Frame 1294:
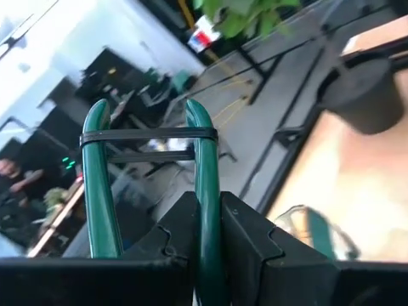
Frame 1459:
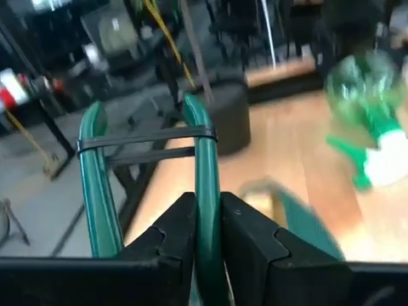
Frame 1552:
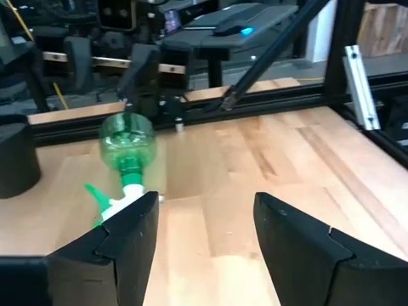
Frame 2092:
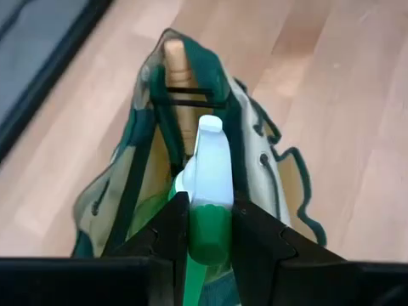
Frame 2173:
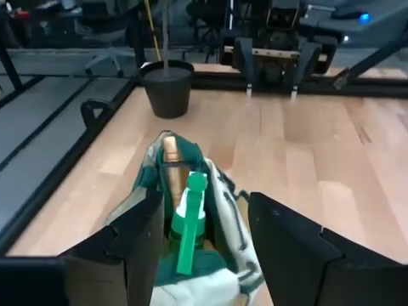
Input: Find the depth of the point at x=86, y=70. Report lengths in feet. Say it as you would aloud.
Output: nine feet
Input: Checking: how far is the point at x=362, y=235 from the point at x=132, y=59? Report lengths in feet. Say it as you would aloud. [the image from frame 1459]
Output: six feet
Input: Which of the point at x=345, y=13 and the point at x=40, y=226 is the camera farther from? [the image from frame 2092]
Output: the point at x=345, y=13
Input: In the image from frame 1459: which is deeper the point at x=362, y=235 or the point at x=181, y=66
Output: the point at x=181, y=66
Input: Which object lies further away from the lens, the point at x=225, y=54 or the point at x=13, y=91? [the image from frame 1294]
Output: the point at x=225, y=54
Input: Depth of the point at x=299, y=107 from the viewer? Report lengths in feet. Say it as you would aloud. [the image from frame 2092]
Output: one foot
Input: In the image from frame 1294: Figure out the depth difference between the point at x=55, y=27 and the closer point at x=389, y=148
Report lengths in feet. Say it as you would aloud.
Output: twelve feet
